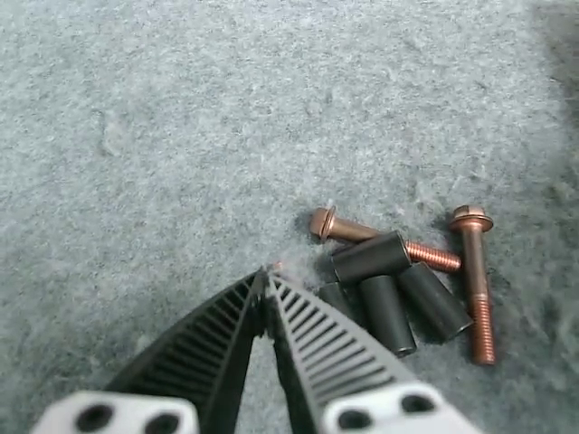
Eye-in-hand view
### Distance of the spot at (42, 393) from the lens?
18.2 centimeters.

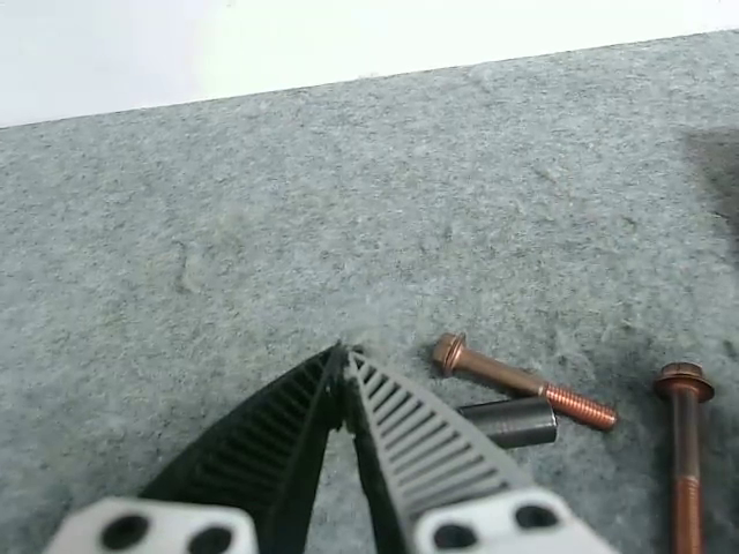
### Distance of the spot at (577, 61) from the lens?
41.0 centimeters.

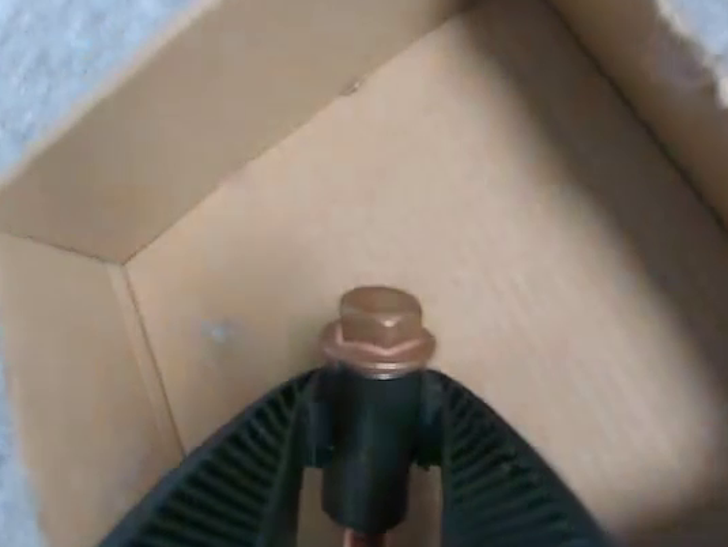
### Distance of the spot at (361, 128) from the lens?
17.9 centimeters.

